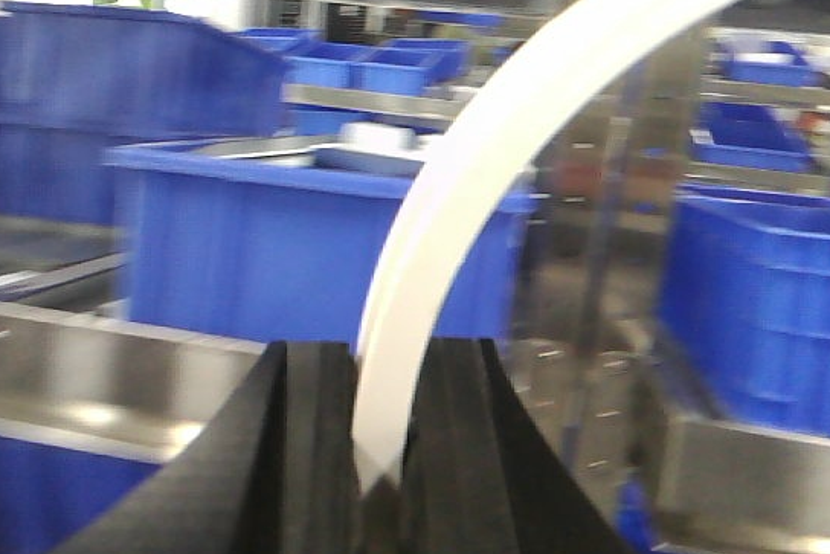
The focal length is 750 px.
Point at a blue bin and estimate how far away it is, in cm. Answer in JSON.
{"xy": [124, 70], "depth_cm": 95.7}
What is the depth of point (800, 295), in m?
0.571
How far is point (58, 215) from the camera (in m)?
1.004
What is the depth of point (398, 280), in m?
0.098
